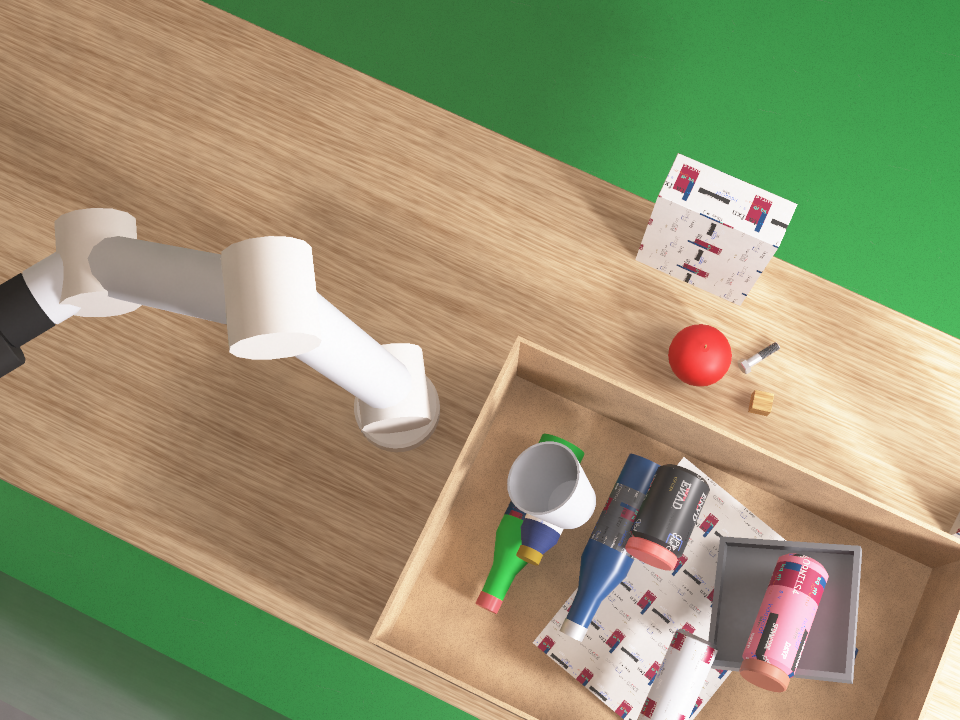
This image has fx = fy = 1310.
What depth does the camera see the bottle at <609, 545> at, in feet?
The camera is 5.1 feet from the bottle at <609, 545>.
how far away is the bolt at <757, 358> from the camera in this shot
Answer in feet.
I'd estimate 5.7 feet.
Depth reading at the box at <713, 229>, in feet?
It's 5.2 feet away.
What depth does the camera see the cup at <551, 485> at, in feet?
The depth is 5.2 feet.
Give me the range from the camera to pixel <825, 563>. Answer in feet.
About 5.1 feet.
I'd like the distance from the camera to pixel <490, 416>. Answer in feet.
Depth: 5.4 feet.
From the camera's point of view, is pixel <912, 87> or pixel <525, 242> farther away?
pixel <912, 87>
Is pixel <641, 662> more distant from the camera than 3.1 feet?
Yes
